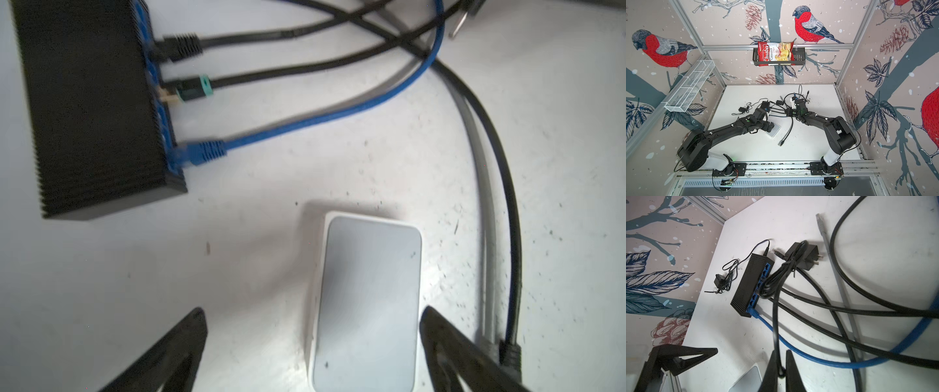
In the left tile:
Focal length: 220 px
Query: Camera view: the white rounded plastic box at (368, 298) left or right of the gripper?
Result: Confirmed: right.
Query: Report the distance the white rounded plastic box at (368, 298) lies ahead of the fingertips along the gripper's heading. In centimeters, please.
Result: Approximately 4 centimeters.
